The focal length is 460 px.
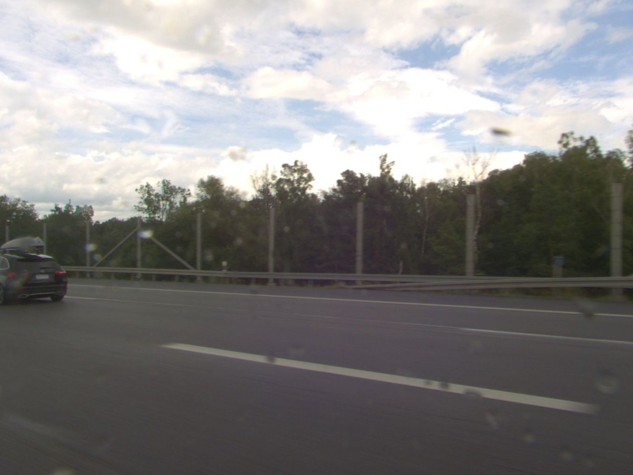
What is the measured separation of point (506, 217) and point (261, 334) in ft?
164

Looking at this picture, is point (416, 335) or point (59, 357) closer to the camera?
point (59, 357)

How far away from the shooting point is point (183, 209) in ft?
187

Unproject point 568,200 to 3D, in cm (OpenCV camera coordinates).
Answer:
(2671, -377, 4722)

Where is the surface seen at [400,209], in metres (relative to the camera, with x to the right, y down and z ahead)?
(11.86, -3.78, 64.17)

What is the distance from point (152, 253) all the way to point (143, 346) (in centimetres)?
7637

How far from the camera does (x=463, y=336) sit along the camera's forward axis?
7.92 meters

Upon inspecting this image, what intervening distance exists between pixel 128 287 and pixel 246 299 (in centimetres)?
822

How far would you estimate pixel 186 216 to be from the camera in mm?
56580

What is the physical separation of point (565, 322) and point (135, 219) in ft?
102

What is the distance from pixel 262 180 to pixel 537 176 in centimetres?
3790

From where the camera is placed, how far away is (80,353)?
706cm

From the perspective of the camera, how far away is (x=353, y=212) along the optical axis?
2100 inches

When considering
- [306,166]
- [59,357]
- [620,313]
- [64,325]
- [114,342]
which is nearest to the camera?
[59,357]

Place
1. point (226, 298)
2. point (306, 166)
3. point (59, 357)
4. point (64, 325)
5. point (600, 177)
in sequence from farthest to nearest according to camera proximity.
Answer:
1. point (306, 166)
2. point (600, 177)
3. point (226, 298)
4. point (64, 325)
5. point (59, 357)

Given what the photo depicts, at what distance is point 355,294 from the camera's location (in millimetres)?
16726

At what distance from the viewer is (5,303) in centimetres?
1432

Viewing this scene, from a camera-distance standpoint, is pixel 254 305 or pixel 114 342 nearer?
pixel 114 342

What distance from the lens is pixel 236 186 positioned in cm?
6389

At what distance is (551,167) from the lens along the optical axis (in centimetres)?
4838

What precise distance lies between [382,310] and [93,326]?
6.55 m

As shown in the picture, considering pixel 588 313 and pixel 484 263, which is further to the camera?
pixel 484 263

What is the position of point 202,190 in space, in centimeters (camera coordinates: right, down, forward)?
(-1519, -605, 6337)
